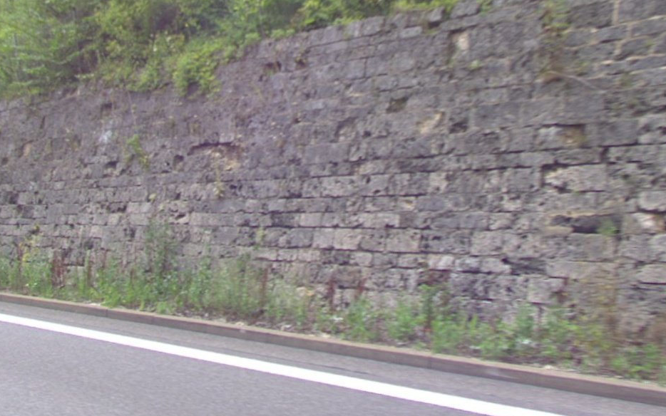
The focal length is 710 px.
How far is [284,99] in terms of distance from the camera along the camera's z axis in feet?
32.0

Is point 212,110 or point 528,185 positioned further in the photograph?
point 212,110

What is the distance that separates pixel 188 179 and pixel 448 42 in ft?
14.3

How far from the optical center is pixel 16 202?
1356 cm

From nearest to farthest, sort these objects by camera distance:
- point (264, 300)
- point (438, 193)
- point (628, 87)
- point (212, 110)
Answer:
point (628, 87)
point (438, 193)
point (264, 300)
point (212, 110)

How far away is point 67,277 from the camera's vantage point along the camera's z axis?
37.5ft

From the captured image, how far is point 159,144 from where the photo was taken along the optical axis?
36.9ft

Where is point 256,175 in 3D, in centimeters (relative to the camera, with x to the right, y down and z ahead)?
(-107, -44, 979)

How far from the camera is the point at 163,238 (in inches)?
413

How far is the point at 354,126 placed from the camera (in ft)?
29.4

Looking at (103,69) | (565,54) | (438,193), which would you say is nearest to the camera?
(565,54)

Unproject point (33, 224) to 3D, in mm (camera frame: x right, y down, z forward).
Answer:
(-5665, 302, 13029)

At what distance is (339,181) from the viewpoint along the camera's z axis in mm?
8872

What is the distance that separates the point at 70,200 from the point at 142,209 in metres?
2.15

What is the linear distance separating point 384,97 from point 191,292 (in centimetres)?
361

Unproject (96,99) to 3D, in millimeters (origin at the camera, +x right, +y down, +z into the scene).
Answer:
(-4352, -1936, 12717)

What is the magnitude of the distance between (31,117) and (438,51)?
9.29 metres

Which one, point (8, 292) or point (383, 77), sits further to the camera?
point (8, 292)

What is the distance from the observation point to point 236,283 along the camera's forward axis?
29.4 ft

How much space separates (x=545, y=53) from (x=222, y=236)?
15.9 ft

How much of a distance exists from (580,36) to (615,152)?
127 centimetres

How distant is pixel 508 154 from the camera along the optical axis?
25.0 ft

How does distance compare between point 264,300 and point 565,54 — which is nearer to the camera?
point 565,54
